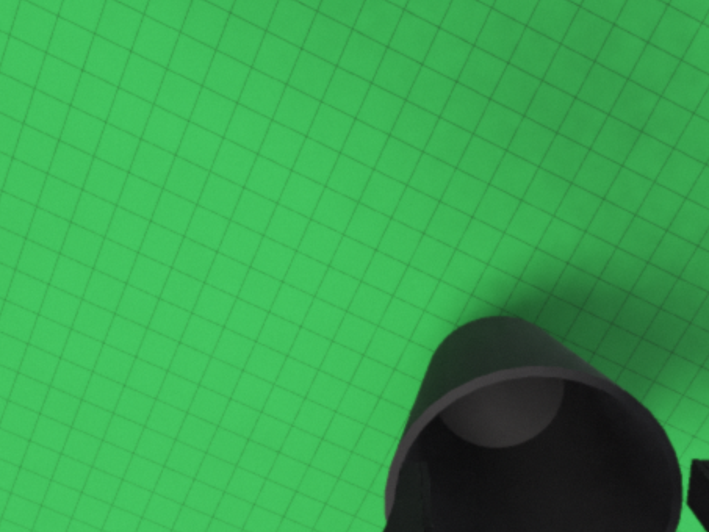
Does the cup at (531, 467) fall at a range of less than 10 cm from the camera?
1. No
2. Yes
1
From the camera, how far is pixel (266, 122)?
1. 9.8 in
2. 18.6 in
1
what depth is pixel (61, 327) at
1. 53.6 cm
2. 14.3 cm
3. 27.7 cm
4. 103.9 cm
3
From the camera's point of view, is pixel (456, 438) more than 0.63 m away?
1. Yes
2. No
2
